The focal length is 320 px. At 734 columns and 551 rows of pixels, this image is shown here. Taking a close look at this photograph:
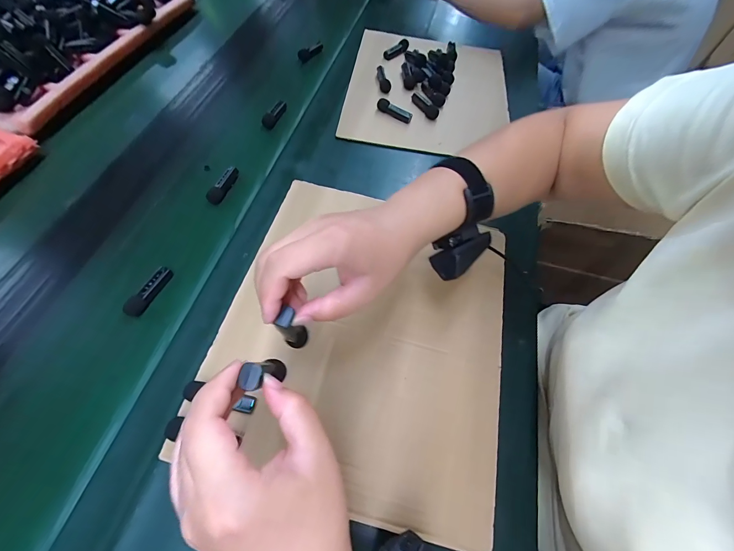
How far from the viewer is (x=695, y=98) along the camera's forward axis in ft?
0.69

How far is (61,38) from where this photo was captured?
56.3 centimetres

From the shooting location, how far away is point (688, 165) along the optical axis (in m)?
0.21

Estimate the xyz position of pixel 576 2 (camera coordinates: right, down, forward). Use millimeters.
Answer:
(385, -502, 593)

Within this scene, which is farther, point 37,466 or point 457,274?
point 37,466

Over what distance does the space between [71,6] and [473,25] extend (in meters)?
0.78

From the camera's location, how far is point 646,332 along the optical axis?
225 millimetres

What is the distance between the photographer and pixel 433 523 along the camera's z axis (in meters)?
0.28

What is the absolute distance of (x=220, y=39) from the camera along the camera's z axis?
1263 mm

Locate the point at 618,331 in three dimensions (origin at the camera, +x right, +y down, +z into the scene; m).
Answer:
(0.188, 0.042, 0.240)

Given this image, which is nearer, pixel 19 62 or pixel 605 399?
pixel 605 399

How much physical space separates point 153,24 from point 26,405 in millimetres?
708

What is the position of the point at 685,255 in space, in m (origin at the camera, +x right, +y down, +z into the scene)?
(0.202, -0.013, 0.205)

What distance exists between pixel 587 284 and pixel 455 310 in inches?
19.81

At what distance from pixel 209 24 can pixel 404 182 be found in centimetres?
125.5

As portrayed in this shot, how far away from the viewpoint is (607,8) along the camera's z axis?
60.3 cm

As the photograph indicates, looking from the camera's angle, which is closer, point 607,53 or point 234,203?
point 234,203

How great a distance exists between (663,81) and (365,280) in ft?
0.88

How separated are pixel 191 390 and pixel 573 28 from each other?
881 millimetres

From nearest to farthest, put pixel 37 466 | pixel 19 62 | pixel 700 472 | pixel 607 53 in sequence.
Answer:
1. pixel 700 472
2. pixel 37 466
3. pixel 19 62
4. pixel 607 53

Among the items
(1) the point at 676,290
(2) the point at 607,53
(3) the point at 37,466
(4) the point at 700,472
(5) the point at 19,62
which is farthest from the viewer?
(2) the point at 607,53

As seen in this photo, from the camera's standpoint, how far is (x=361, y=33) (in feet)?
2.23

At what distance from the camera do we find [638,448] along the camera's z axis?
216mm
